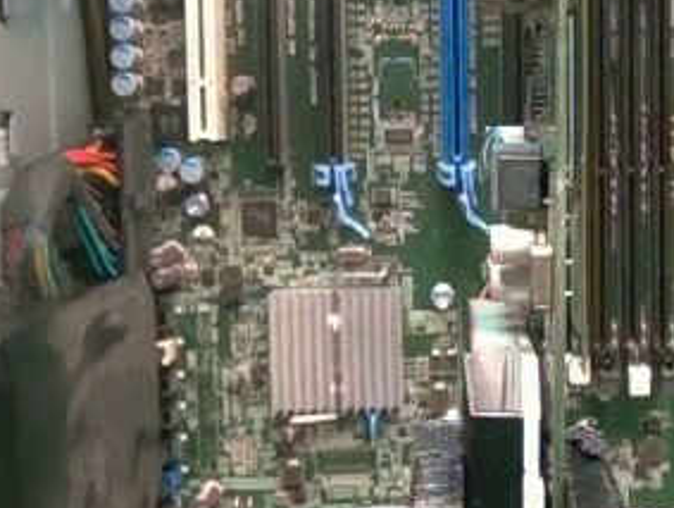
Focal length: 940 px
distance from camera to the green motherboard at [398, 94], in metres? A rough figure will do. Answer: approximately 0.31 m
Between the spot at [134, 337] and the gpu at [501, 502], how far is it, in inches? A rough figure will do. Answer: approximately 7 in
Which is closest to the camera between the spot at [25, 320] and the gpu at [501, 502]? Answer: the gpu at [501, 502]
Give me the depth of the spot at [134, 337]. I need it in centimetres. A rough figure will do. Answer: approximately 29 cm
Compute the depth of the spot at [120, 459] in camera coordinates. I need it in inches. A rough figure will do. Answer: approximately 11 in
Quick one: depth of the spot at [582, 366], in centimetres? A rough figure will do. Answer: approximately 31 cm
